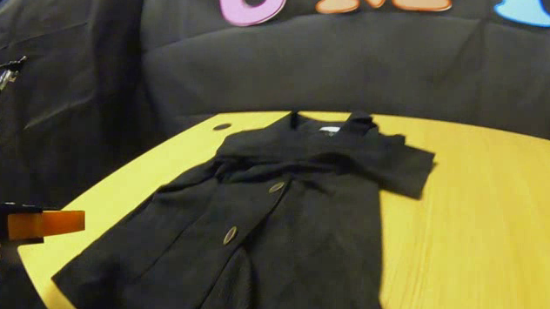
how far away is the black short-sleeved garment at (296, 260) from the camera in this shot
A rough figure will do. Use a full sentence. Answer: The black short-sleeved garment at (296, 260) is at a depth of 25 centimetres.
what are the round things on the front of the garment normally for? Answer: fastening it closed
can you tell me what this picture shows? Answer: a dark buttoned garment is laid out on a light wooden table, with black fabric and some colorful shapes behind it.
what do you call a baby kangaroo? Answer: a joey
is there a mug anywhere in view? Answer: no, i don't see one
